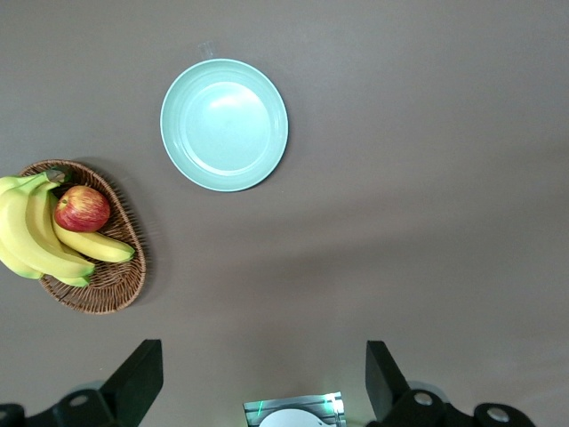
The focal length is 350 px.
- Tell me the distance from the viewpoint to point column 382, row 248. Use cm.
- about 58.4 cm
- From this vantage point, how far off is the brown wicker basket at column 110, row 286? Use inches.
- about 24.6 in
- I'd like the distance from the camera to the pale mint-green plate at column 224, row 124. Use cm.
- about 54.3 cm
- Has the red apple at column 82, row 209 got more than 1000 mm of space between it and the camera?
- no
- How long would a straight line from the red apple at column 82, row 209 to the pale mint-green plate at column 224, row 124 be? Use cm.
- about 25.6 cm
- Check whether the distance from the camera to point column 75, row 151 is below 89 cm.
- yes
